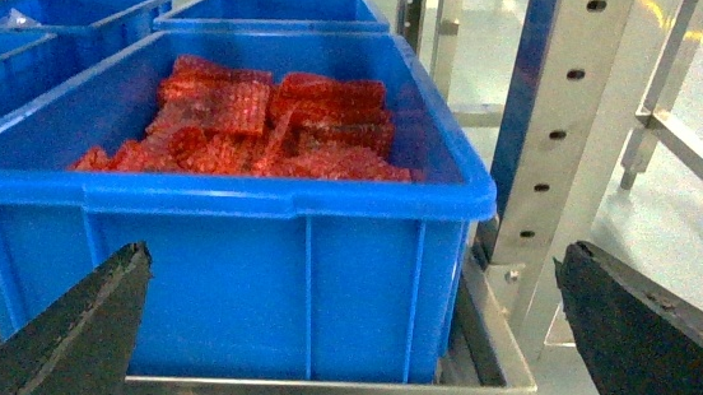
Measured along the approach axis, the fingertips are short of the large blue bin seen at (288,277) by 155 millimeters.
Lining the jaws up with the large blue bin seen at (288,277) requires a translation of 21 millimeters to the left and 161 millimeters down.
